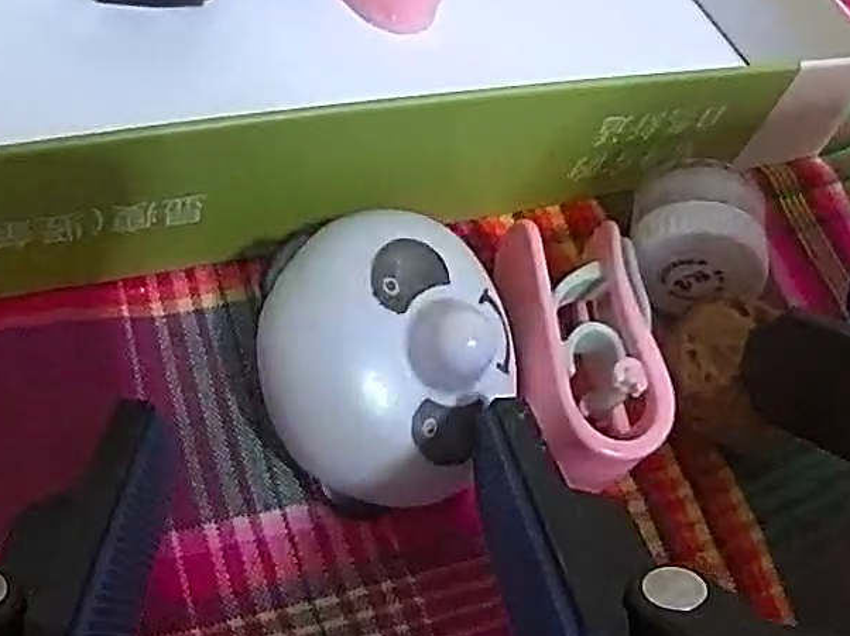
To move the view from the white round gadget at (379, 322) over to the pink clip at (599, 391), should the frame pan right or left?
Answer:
right
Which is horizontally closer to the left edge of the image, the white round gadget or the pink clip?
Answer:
the white round gadget
